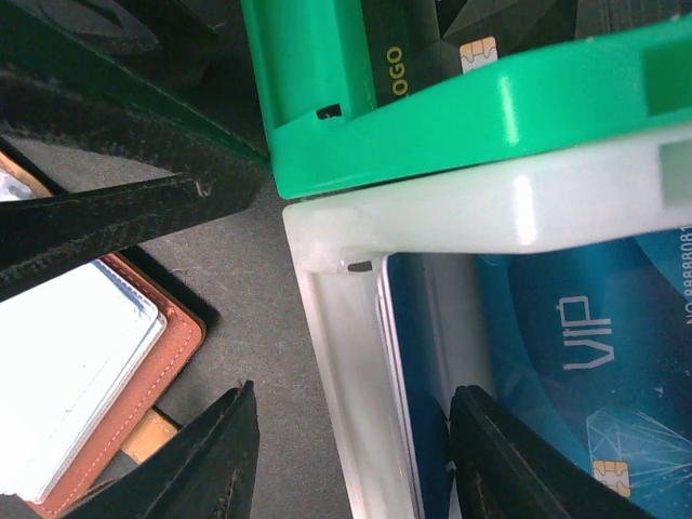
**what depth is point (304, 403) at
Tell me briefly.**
Along the camera's viewing axis, point (304, 403) is 141 mm out.

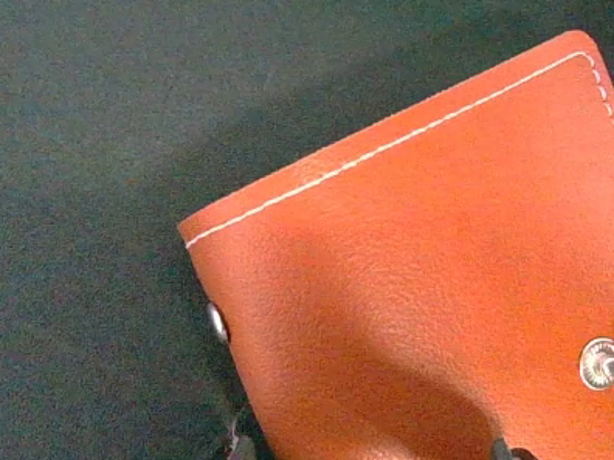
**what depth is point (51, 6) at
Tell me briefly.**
Along the camera's viewing axis, point (51, 6) is 98 mm out.

